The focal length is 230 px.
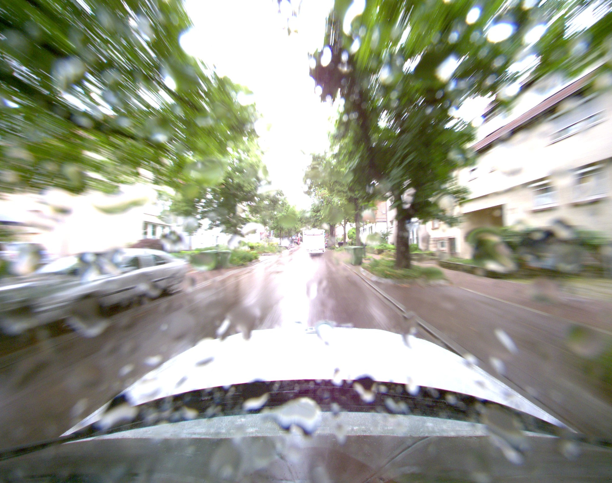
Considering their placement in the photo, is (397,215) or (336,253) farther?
(336,253)

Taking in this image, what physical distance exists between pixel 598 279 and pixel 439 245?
11103mm

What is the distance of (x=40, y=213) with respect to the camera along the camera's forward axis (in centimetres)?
1311

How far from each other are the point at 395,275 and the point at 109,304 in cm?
773

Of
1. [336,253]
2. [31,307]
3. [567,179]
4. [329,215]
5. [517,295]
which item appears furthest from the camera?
[329,215]

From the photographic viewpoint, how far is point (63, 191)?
249 inches

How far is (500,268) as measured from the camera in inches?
322

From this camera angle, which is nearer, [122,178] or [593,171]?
[122,178]

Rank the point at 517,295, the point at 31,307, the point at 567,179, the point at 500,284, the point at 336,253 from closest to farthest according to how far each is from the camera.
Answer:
the point at 31,307
the point at 517,295
the point at 500,284
the point at 567,179
the point at 336,253

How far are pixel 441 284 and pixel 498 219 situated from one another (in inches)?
468

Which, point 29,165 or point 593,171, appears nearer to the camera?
point 29,165

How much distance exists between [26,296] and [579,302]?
10.5 m

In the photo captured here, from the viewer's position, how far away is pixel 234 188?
14.8 metres

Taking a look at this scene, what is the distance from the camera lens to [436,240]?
18397mm

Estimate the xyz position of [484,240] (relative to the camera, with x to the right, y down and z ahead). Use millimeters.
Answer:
(7037, 22, 9260)

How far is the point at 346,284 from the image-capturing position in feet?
26.1

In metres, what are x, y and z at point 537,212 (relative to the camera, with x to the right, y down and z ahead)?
(10.51, -1.25, 10.57)

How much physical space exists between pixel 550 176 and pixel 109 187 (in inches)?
681

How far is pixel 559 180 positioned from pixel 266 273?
13.4 m

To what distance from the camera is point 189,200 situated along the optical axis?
14.5 meters

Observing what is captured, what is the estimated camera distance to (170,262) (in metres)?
6.99

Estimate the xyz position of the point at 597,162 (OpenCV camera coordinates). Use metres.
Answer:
(10.62, -2.82, 8.47)

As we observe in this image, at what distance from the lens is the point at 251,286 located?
781 centimetres
